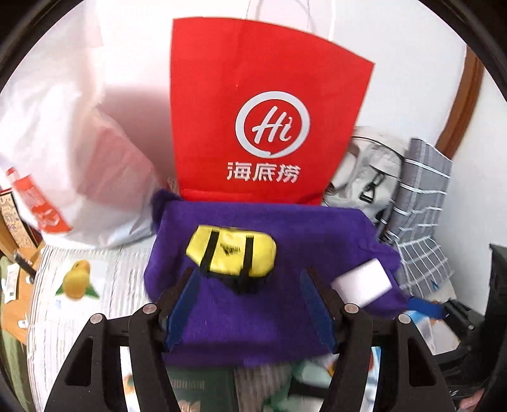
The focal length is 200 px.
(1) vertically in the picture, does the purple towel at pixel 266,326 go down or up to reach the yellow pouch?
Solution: Up
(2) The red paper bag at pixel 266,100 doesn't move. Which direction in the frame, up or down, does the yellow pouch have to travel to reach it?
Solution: Up
